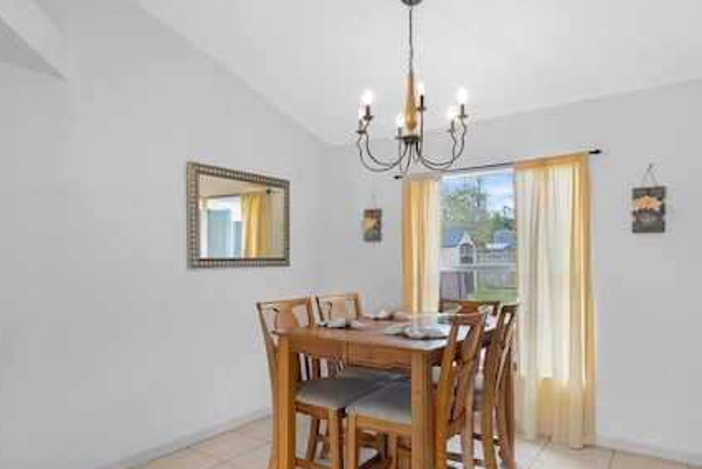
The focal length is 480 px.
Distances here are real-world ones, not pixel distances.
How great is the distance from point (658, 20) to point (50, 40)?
312cm

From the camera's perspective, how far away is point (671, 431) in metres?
2.94

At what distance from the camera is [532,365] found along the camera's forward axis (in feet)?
11.0

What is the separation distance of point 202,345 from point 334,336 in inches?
57.4

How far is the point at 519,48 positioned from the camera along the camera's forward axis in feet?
9.59

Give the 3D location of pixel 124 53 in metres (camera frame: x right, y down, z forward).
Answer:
(-1.38, -1.10, 2.96)

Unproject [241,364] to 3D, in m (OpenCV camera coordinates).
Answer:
(-0.84, 1.01, 3.65)

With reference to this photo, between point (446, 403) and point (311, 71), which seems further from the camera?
point (311, 71)

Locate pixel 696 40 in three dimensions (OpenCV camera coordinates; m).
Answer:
(1.85, -1.03, 2.64)

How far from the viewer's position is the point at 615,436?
10.2 ft

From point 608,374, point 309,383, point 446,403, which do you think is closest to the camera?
point 446,403

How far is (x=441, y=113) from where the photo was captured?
370 centimetres

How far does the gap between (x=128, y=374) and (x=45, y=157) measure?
134 centimetres

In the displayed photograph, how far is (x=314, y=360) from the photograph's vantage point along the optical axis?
3.00 meters

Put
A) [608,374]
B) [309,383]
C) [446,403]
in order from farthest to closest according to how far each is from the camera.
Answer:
[608,374] > [309,383] > [446,403]

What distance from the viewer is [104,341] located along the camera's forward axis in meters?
2.79

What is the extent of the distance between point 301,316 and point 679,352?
2723 millimetres

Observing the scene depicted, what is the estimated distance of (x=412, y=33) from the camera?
2.93m

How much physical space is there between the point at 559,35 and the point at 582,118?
2.47 ft

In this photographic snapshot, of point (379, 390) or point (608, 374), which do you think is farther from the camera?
point (608, 374)

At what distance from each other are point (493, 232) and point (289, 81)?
1964mm

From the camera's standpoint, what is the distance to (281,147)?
407 centimetres
